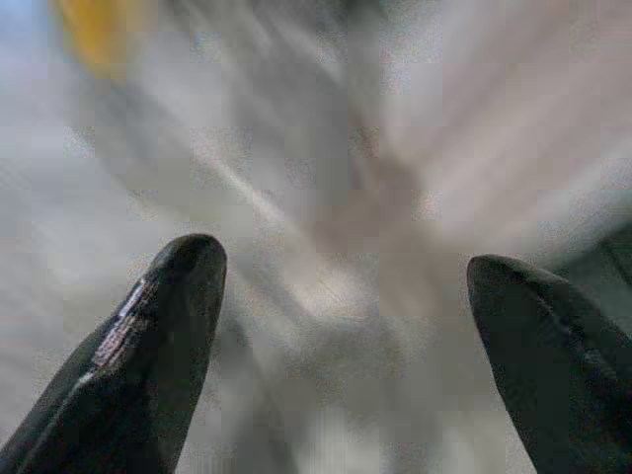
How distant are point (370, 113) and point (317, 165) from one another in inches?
8.74

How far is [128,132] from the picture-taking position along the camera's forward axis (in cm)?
80.3

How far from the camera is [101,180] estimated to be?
0.78 metres

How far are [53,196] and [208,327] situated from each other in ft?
2.73

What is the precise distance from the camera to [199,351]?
8.6cm

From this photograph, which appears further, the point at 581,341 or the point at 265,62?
the point at 265,62

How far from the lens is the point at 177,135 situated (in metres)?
0.82

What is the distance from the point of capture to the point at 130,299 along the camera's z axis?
2.61 inches

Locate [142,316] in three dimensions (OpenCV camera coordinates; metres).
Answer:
(-0.028, 0.013, 0.063)

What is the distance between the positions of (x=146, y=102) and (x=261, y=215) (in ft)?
1.13

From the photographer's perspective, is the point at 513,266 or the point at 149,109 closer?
the point at 513,266

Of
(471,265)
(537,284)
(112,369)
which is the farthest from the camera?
(471,265)

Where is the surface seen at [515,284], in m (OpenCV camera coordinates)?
(0.040, 0.010, 0.080)

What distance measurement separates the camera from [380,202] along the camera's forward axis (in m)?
0.87

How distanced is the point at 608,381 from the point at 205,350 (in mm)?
77

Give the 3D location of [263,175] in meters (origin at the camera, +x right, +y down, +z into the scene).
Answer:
(-0.115, -0.127, 0.825)

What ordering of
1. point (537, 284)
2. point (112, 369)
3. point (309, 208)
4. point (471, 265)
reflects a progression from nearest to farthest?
point (112, 369) → point (537, 284) → point (471, 265) → point (309, 208)

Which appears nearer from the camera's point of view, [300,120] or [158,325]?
[158,325]

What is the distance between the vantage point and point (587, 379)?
0.198 feet

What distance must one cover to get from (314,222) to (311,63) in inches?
17.09

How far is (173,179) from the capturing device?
2.586 feet

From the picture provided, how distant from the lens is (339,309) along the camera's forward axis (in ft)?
2.46

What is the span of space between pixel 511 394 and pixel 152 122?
0.87m
